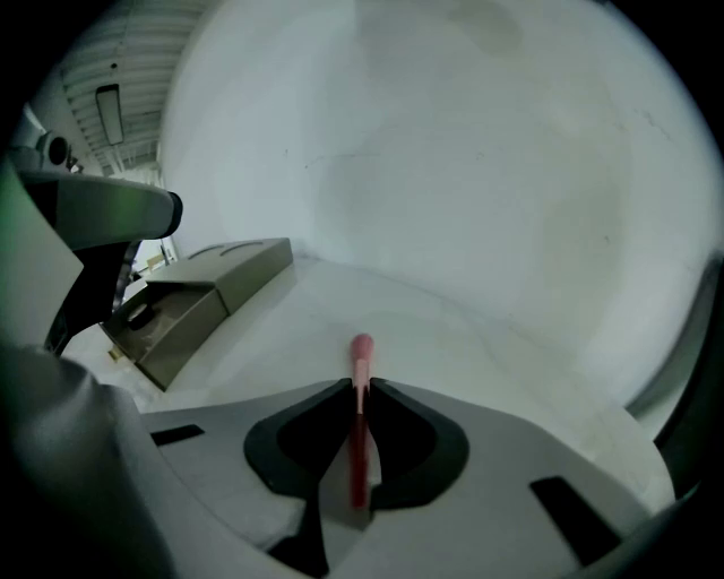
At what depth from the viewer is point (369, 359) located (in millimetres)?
136

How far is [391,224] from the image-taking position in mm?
235

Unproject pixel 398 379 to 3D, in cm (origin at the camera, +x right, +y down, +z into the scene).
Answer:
(2.8, 6.8, 12.2)

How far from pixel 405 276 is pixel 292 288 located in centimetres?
17.3

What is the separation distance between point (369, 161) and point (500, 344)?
28.5 cm

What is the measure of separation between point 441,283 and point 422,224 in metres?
0.089

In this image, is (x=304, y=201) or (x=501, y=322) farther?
(x=304, y=201)

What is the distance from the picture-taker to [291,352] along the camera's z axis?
14.3 cm

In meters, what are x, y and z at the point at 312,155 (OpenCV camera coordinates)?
(-0.086, -0.235, 0.240)

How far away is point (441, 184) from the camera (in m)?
0.180

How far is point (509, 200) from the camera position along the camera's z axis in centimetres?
14.9

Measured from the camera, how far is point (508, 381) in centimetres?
11.0

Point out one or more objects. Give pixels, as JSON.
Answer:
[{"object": "makeup stick", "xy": [360, 437]}]

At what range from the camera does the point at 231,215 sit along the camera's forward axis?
45.4 cm

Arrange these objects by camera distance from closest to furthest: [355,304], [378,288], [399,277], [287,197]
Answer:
[355,304]
[378,288]
[399,277]
[287,197]

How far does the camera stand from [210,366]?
0.120 meters

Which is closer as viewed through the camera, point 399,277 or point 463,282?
point 463,282

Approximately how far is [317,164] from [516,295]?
0.370m
